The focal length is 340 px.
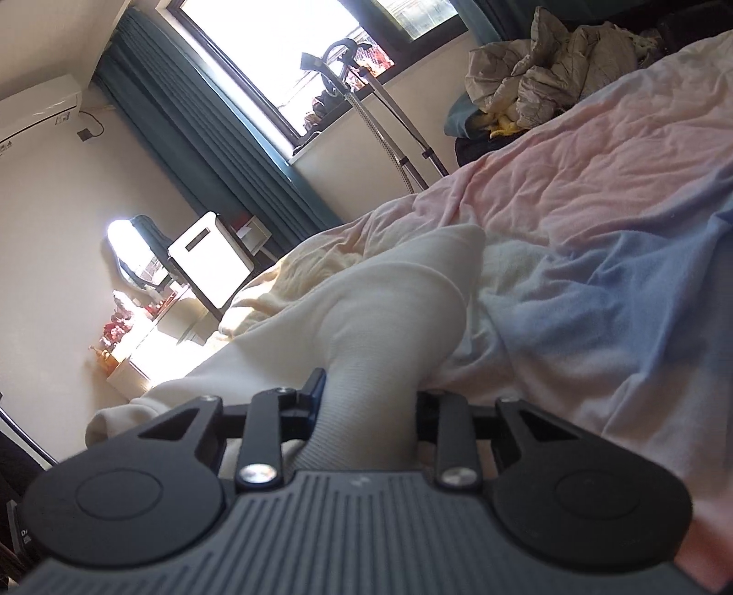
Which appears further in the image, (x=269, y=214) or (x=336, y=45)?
(x=269, y=214)

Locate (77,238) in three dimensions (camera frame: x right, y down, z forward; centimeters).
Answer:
(-140.9, -28.5, 127.2)

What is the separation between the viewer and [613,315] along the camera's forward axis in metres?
0.16

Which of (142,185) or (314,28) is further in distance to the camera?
(142,185)

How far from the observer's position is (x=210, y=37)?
1.47 m

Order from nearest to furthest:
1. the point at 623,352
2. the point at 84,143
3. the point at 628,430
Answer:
the point at 628,430 → the point at 623,352 → the point at 84,143

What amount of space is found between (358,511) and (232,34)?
7.303 feet

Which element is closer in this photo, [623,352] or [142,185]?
[623,352]

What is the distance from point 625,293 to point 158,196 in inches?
86.15

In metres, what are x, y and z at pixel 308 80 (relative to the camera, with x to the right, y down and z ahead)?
(-0.282, -1.207, 1.635)

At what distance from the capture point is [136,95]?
60.30 inches

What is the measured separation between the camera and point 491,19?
0.96 metres

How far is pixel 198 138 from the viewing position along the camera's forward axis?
164.6cm

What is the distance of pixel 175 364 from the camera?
45.74 inches

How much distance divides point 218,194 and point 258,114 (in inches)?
20.76

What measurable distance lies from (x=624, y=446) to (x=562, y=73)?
1.10m

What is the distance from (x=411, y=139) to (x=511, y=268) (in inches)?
53.22

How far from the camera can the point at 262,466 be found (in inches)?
2.35

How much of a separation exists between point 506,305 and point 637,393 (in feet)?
0.40

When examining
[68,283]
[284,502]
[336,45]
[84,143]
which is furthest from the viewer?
[84,143]

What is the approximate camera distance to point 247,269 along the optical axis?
1484 millimetres

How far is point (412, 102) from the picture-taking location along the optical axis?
55.55 inches

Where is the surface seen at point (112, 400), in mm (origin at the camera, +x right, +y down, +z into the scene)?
(-1079, 461, 1167)
